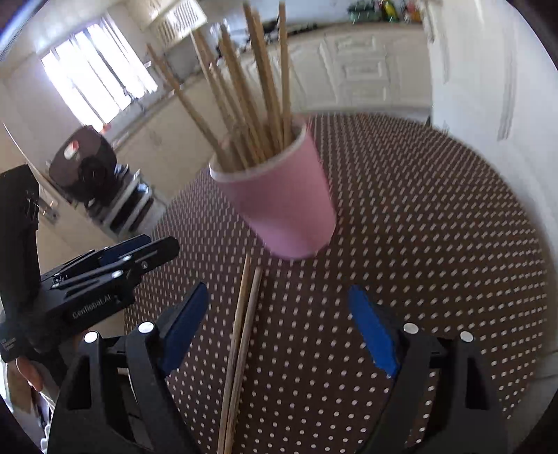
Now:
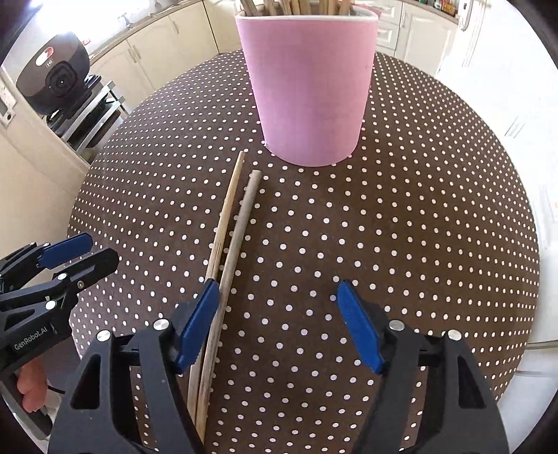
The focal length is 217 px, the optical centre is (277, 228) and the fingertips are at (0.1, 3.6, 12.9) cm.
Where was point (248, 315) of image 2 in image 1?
[260, 370]
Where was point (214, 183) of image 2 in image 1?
[232, 280]
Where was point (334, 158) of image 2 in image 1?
[316, 247]
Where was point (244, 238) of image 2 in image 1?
[254, 318]
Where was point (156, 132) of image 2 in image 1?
[185, 239]
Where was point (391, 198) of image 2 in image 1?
[363, 271]
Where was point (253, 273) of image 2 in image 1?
[261, 342]
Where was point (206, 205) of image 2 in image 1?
[228, 296]
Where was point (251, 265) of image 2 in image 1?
[260, 336]
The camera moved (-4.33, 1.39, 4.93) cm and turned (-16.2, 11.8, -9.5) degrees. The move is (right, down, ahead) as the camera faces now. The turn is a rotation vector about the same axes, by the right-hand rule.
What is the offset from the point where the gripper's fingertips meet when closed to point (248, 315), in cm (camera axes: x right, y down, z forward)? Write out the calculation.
Same point in image 1: (260, 370)
Lens distortion: too large to triangulate
Depth by eye ~ 10.8 cm
Right of the camera ~ -1.5 cm
Down from the camera ~ 4.6 cm
From the fingertips = (right, down, depth) - fingertips = (-1.5, 4.6, 10.8) - (0.1, 3.6, 12.9) = (-1.6, 1.0, -2.1) cm
Would closing now pinch that exact spot? yes
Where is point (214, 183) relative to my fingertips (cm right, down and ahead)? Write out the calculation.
Same point in image 1: (232, 280)
Lens distortion: small
With the camera's turn undone = (232, 280) rotated by (16.2, -11.8, 9.5) degrees = (181, 207)
Parallax in x = 181 - 214 = -33 px
Pixels from centre = 181 - 277 = -96 px
Depth = (focal length * move right - pixels from centre * move ahead) / parallax = (217 * (-4.33) - (-96) * 4.93) / (-33) = (-939.61 - (-473.28)) / (-33) = -466.33 / (-33) = 14.1 cm
Right of the camera ~ -4.3 cm
Down from the camera ~ -3.1 cm
From the fingertips = (right, down, depth) - fingertips = (-4.3, -3.1, 14.1) - (0.1, 3.6, 12.9) = (-4.4, -6.7, 1.2) cm
Would closing now pinch that exact spot? no
